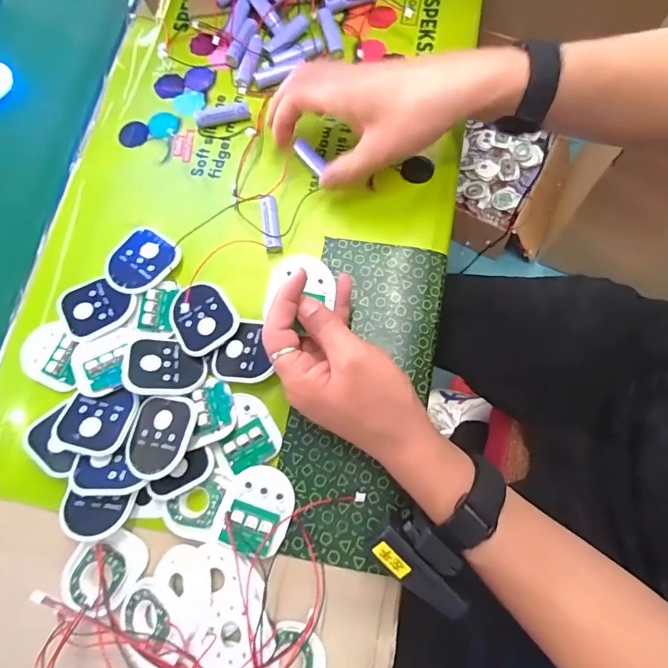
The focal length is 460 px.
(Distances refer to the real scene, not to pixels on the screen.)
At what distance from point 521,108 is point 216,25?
32.8cm

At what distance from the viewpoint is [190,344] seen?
364mm

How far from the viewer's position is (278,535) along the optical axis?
12.80 inches

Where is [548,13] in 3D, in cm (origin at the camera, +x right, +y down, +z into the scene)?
(58.3, -87.0, 119.7)

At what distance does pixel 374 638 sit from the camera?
0.315 m

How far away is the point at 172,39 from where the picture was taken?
0.460 metres

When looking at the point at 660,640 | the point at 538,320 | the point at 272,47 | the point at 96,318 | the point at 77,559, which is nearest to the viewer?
the point at 660,640

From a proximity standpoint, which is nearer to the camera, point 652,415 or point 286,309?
point 286,309

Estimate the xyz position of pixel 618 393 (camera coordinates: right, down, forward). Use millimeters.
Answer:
(271, 56, 427)

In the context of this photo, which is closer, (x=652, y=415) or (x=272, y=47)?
(x=652, y=415)

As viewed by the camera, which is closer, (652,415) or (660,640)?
(660,640)

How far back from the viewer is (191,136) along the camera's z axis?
0.431m

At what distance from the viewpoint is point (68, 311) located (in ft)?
1.244

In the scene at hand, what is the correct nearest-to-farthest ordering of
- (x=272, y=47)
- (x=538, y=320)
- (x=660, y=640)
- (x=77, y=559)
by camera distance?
(x=660, y=640) → (x=77, y=559) → (x=272, y=47) → (x=538, y=320)

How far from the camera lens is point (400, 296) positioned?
1.208ft

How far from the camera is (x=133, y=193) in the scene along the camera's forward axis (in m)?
0.416

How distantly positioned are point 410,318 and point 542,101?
0.180 metres

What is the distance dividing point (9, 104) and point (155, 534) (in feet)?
1.538

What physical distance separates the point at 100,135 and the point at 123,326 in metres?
0.194

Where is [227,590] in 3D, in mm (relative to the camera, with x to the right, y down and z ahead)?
(-72, 174, 323)

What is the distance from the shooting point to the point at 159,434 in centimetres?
33.5

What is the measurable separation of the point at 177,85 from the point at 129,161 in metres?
0.091

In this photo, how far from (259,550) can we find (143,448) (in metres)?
0.108
